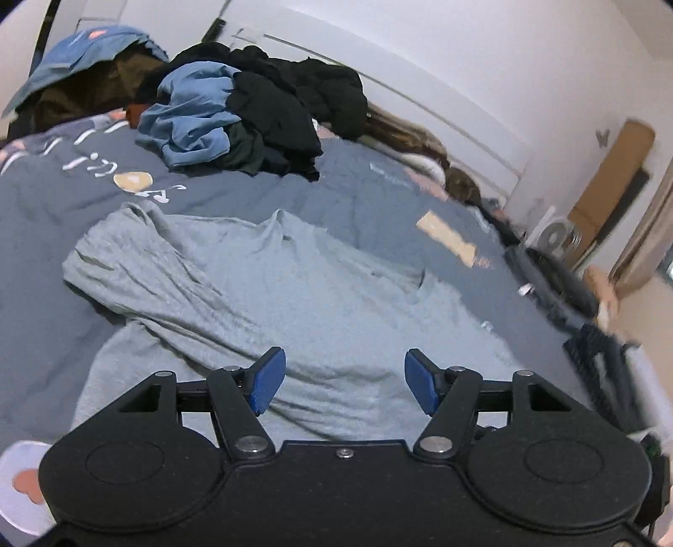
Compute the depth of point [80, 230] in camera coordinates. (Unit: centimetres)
Depth: 23.7 centimetres.
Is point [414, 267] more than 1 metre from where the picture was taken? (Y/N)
N
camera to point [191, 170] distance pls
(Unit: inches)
It's about 17.0 inches away.
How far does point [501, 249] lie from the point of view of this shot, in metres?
1.033 metres or so.
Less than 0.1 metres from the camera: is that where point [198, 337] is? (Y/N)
N
